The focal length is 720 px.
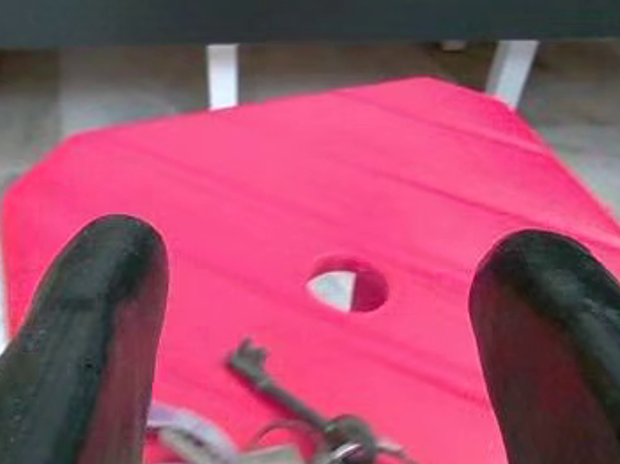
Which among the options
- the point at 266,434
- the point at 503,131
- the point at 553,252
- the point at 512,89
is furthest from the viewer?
the point at 512,89

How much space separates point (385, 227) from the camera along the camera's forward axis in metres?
0.308

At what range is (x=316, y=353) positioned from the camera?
0.257 meters

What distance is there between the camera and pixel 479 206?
32.2 centimetres

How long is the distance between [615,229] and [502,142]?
0.070 m

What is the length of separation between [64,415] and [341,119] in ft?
1.029

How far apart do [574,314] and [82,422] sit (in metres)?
0.052

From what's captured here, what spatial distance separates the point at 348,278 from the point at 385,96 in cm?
12.9

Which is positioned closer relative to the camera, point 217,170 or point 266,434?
point 266,434

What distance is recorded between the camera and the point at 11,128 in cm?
99.8

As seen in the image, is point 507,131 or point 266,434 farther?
point 507,131

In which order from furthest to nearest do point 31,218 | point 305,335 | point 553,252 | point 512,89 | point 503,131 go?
point 512,89 → point 503,131 → point 31,218 → point 305,335 → point 553,252

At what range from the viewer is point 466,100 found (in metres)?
0.385

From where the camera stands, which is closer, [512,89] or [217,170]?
[217,170]

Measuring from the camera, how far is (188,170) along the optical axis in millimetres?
328

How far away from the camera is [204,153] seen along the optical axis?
338mm

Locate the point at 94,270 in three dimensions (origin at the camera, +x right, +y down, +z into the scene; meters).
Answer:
(-0.025, 0.004, 0.082)

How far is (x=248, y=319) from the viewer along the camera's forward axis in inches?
10.46

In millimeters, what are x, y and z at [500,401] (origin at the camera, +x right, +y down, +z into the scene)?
(26, 23, 100)

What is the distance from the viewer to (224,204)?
31.2 centimetres

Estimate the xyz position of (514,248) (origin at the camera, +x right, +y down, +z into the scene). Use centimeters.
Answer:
(2.7, 0.2, 9.6)

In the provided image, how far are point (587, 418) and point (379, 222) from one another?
239mm

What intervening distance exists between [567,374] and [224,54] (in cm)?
86.7
